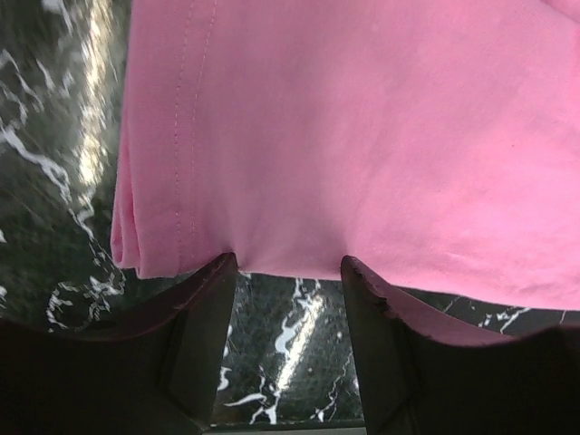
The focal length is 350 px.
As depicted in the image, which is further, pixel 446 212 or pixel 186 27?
pixel 446 212

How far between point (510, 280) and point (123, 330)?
19.3cm

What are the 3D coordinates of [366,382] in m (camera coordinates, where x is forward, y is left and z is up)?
(0.108, -0.023, -0.050)

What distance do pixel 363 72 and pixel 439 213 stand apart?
0.241 feet

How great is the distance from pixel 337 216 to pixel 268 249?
33 millimetres

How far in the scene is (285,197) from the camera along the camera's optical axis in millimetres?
141

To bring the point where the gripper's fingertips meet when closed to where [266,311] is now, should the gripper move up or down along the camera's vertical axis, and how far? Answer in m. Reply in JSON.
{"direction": "down", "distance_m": 0.025}

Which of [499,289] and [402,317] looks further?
[499,289]

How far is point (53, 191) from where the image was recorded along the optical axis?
12.1 cm

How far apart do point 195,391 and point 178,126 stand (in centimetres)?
8.3

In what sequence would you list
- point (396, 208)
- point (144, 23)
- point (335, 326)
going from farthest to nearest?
point (335, 326) > point (396, 208) > point (144, 23)

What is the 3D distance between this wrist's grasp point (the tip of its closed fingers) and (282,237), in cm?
1.2

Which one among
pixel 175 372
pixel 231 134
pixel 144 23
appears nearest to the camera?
pixel 175 372

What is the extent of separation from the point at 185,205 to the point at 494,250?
0.492 ft

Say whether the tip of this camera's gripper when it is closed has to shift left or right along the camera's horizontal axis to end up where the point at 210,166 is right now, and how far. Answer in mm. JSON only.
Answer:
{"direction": "left", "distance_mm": 28}

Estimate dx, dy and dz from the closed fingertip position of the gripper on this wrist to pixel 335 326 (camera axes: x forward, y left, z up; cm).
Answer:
(4.0, -2.6, -3.7)

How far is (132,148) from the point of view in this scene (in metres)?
0.118

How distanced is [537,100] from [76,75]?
6.65 inches

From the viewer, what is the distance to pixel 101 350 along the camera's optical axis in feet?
0.163

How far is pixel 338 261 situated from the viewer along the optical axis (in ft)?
0.531

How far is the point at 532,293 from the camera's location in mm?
198

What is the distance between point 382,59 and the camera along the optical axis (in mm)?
122

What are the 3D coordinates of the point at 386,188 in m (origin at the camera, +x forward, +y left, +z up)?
(0.149, -0.040, 0.014)

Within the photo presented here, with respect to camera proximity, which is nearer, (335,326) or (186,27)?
(186,27)

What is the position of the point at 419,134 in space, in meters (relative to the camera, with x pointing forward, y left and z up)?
(0.140, -0.051, 0.034)

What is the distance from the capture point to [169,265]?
0.142m

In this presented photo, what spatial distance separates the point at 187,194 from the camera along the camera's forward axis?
0.131 metres
